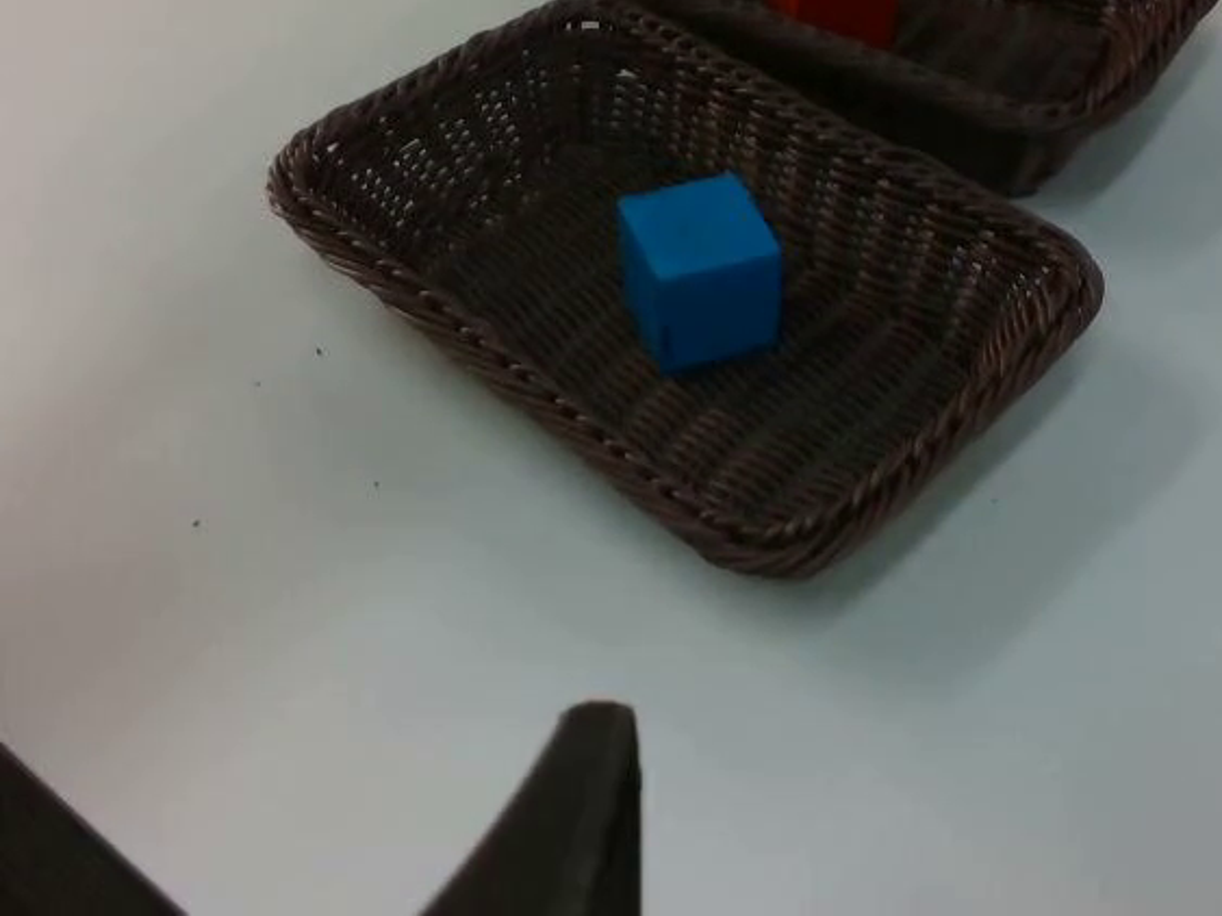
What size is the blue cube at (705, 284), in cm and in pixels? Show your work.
True size ≈ 6.8 cm
Opposite edges: (683, 185), (722, 359)
Size in the image = √((722 − 683)² + (359 − 185)²) = 178 px
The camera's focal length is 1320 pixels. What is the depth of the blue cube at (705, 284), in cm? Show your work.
Depth = focal length × true size ÷ size in the image = 1320 × 6.8 ÷ 178 = 50.4 cm
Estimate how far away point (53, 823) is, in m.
0.41
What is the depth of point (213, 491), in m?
0.49
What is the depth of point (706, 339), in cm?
50.3
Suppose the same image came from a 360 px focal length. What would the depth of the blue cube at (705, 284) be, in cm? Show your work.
Depth = focal length × true size ÷ size in the image = 360 × 6.8 ÷ 178 = 13.8 cm
